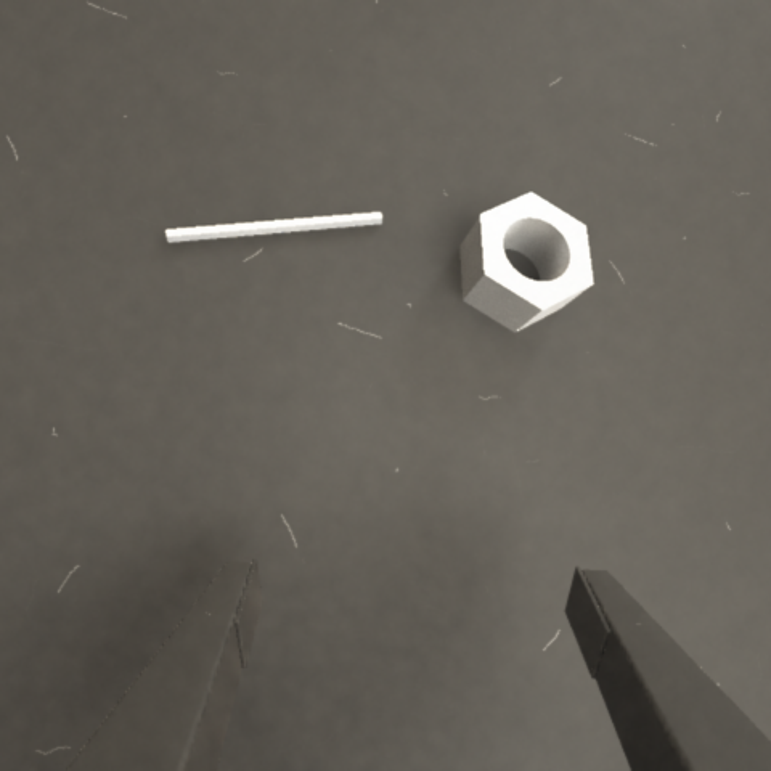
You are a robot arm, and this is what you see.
Question: Looking down from my wrist, is the nut off to my left?
Answer: no

Question: The gripper should point straight at the driver bit. How far must it move in each in-plane direction?
Answer: left: 46 mm, up: 70 mm

Question: L/R offset to the spot at (119, 312) from the tips?
Answer: left: 92 mm

Question: Estimate the sideways and vertical offset of the spot at (89, 2) from the gripper's line of sight.
Answer: left: 120 mm, up: 145 mm

Question: teleop check: sideways distance from claw to the spot at (68, 392)?
Answer: left: 102 mm

Question: How far forward, along the gripper's axis, is the driver bit from the tips of the jaws?
Answer: 90 mm

Question: How far above or below the gripper's pointing line does the nut sit in the in-hand camera?
Answer: up: 63 mm

